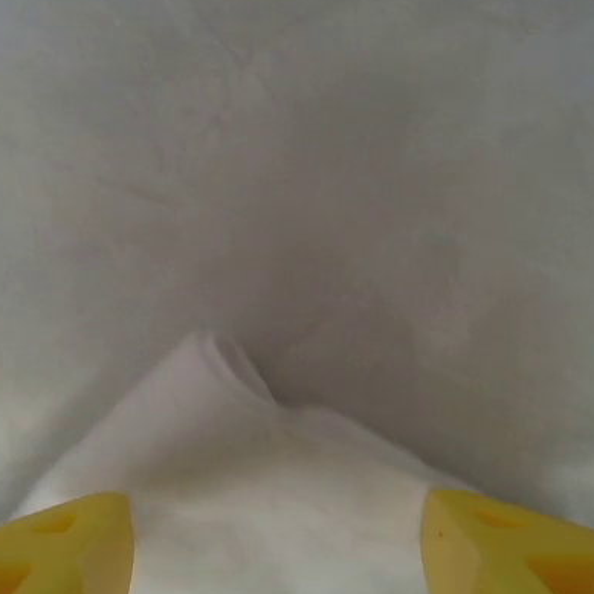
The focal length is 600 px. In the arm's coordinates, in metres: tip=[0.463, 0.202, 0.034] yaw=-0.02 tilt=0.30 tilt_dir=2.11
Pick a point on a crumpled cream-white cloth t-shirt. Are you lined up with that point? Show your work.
Crumpled cream-white cloth t-shirt: pixel (242, 440)
Spot straight below the gripper: (287, 475)
Offset right in the picture: about -0.008 m
Offset up in the picture: about 0.007 m
Picture right, in the arm's axes = (cos(yaw), sin(yaw)) = (cos(-0.02), sin(-0.02)) = (1.000, -0.020)
Picture up, in the arm's axes = (-sin(yaw), cos(yaw)) = (0.020, 1.000)
Move = offset right * picture right + offset up * picture up = -0.008 * (1.000, -0.020) + 0.007 * (0.020, 1.000) = (-0.008, 0.007) m
Goal = tip + move = (0.463, 0.202) + (-0.008, 0.007) = (0.455, 0.209) m
Length of the move = sqrt((-0.008)^2 + 0.007^2) = 0.011 m
Lined up (within 0.02 m)? 0.011 < 0.02, so yes
